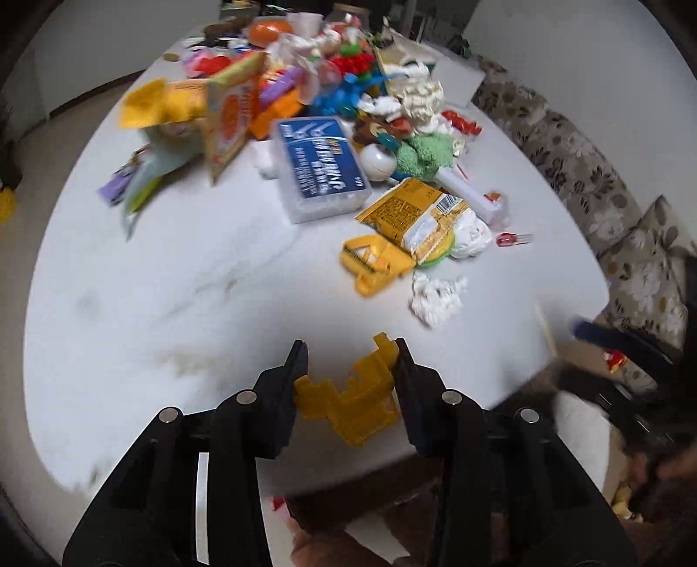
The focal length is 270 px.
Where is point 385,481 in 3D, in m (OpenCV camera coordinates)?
(0.022, 0.122, 0.132)

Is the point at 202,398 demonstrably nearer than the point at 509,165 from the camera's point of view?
Yes

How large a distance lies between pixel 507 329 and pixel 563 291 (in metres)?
0.144

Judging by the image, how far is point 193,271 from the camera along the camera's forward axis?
163 millimetres

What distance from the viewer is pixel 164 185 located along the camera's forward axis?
0.189 meters

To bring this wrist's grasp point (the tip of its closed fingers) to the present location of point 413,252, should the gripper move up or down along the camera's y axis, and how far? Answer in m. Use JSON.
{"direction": "up", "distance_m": 0.057}

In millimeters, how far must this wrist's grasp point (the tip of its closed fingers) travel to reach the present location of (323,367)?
36

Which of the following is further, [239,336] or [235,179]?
[235,179]

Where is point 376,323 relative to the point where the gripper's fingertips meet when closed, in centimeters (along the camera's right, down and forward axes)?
(1.8, -0.8, 5.1)

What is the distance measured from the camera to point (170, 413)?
0.065 metres

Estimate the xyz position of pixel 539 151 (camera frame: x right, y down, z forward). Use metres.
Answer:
(1.054, -0.738, 1.089)

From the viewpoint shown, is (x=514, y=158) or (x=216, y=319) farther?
(x=514, y=158)

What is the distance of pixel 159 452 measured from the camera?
0.047 meters

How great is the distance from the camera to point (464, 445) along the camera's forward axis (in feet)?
0.186

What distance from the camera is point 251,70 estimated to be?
0.168 m

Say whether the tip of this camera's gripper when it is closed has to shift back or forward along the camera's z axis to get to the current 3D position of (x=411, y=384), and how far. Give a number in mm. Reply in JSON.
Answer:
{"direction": "back", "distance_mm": 43}

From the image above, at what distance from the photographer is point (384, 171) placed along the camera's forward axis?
0.217 m

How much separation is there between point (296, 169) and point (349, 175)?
0.041 m

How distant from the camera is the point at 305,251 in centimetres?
19.4

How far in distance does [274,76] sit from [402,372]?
33.8cm

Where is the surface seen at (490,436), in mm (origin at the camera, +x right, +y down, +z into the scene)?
(42, 46, 64)

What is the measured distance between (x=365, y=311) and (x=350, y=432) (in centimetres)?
9.5

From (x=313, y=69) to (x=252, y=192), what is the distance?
12.0 cm

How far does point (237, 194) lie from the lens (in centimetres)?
20.3

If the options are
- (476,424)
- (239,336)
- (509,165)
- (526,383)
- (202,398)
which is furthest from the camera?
(509,165)

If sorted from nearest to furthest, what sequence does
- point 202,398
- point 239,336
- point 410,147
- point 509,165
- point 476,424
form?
point 476,424 → point 202,398 → point 239,336 → point 410,147 → point 509,165

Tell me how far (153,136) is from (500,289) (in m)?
0.329
